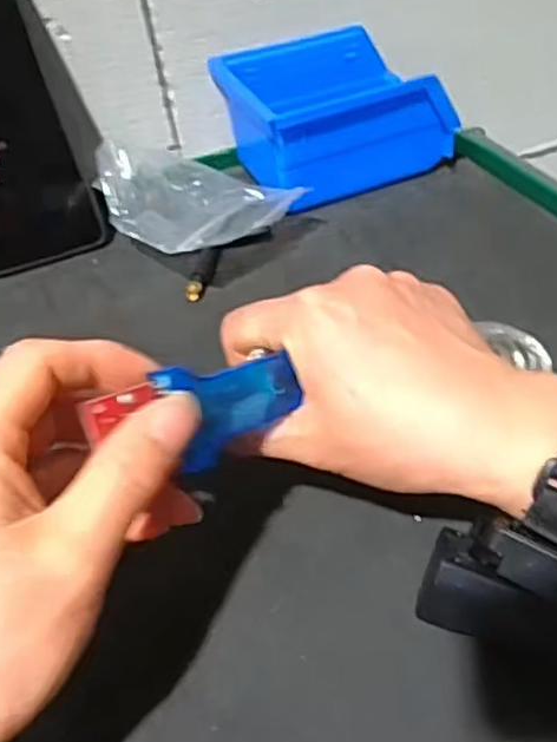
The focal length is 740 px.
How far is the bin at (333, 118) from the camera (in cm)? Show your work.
Endpoints: (235, 149), (442, 84)
Physical size ≈ 15.0 cm
Apparent size = √((442 - 235)² + (149 - 84)²) = 217 px
Depth = focal length × physical size / apparent size = 740 × 15.0 / 217 = 51.2 cm
